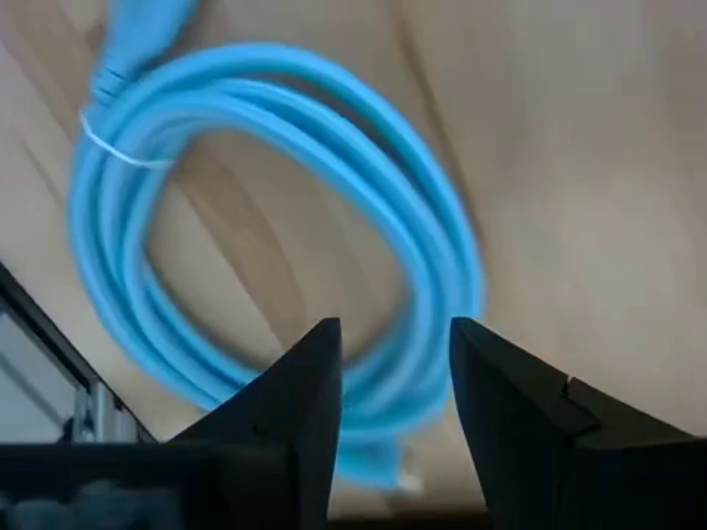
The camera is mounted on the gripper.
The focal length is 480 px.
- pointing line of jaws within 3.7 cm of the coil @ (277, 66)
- Nope.
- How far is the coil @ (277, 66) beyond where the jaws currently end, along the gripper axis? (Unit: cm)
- Estimated 2.8 cm.
